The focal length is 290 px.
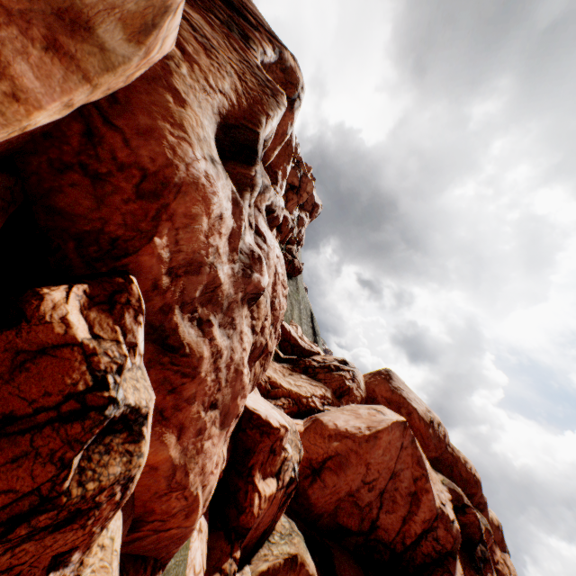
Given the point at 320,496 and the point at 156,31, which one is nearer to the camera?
the point at 156,31

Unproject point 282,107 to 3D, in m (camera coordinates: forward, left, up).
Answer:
(5.12, 0.10, 3.21)

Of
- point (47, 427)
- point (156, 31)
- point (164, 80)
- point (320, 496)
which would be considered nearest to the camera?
point (156, 31)

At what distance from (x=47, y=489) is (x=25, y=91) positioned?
280cm

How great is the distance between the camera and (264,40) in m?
5.85

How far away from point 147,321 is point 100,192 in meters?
1.55

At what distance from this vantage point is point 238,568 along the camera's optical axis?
1387cm

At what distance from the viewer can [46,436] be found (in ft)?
7.23

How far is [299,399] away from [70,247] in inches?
1366

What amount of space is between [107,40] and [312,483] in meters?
25.9

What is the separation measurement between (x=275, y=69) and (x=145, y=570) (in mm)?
10399

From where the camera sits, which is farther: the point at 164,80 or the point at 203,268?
the point at 203,268

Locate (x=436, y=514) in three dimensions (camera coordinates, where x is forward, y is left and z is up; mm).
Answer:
(27875, -14417, -21908)

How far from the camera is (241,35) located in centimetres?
520

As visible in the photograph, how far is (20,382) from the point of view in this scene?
7.11 ft

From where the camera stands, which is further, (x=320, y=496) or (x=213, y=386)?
(x=320, y=496)

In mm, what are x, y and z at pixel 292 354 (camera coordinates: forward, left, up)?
(48688, -685, -11183)

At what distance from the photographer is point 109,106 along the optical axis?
2590 millimetres

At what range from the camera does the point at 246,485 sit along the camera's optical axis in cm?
1316

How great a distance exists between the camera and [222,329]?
4.92 metres

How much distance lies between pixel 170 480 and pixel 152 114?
516cm

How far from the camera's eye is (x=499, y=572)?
37875 millimetres

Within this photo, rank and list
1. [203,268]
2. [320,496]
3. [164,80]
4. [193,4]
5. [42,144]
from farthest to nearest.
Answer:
1. [320,496]
2. [193,4]
3. [203,268]
4. [164,80]
5. [42,144]
